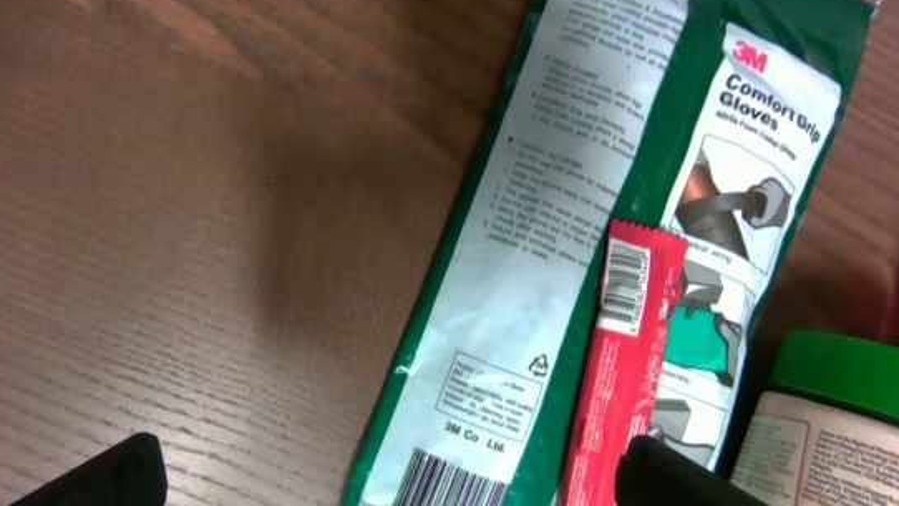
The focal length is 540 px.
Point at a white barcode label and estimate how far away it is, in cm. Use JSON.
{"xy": [627, 257], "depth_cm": 19.5}
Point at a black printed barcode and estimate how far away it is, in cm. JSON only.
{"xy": [447, 503], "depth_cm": 19.1}
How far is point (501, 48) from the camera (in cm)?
20.6
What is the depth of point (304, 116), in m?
0.20
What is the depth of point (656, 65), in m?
0.20
